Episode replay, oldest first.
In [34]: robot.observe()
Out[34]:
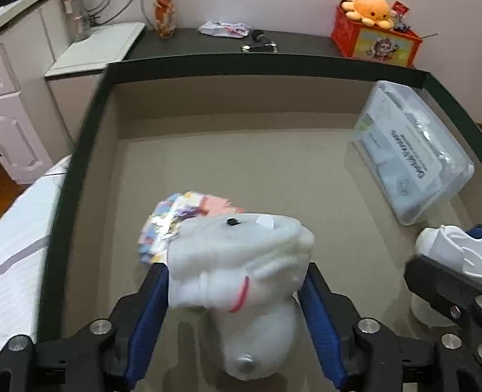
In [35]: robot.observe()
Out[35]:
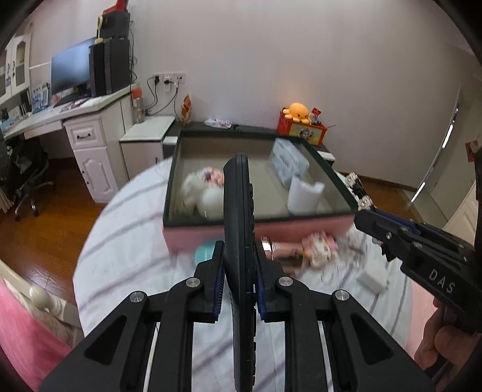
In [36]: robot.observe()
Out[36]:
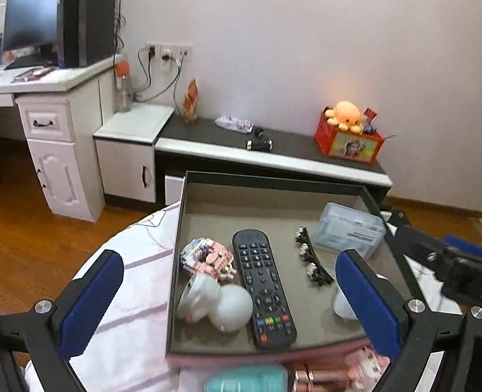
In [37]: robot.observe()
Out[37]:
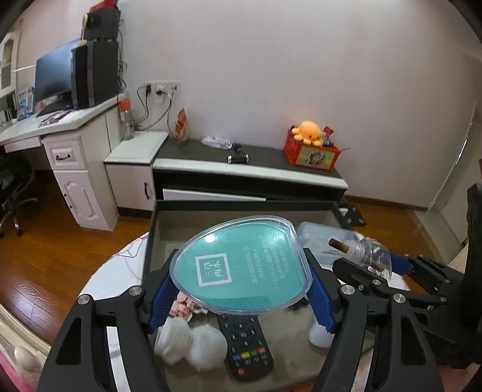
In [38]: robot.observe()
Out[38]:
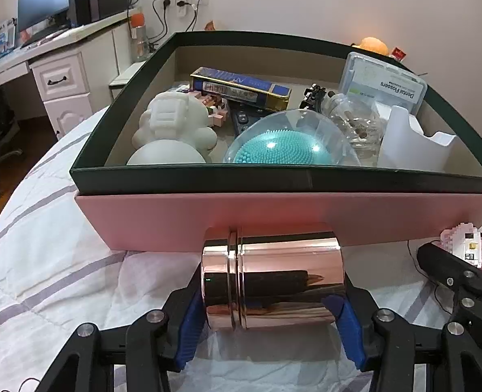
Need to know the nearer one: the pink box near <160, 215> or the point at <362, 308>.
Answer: The point at <362, 308>
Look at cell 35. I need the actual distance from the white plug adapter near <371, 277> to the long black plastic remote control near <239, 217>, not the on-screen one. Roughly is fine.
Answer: 24 centimeters
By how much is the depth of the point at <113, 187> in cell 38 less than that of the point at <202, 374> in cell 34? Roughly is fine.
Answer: 3 centimeters
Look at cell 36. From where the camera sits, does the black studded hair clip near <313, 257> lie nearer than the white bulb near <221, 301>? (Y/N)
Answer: N
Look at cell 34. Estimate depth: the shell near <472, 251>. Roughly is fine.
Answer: 11 centimeters
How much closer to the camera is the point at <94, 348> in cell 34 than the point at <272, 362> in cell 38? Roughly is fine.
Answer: 3 centimeters
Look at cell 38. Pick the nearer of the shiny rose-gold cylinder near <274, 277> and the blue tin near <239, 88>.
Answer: The shiny rose-gold cylinder
